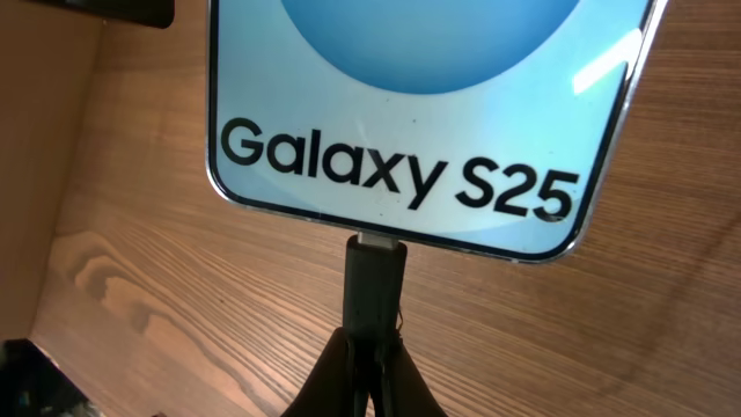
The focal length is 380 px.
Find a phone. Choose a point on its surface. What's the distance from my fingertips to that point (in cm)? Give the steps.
Where the fingertips would meet: at (365, 345), depth ≈ 9.5 cm
Phone: at (415, 116), depth ≈ 6.2 cm
Forward = object depth - fingertip depth = 6.2 - 9.5 = -3.3 cm
Right of the fingertips ≈ 0.8 cm
Down from the fingertips ≈ -5.0 cm
Total distance = √(forward² + right² + down²) = √((-3.3)² + 0.8² + (-5.0)²) = 6.0 cm
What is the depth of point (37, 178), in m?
0.647
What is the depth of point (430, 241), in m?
0.067
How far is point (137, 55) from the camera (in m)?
0.616
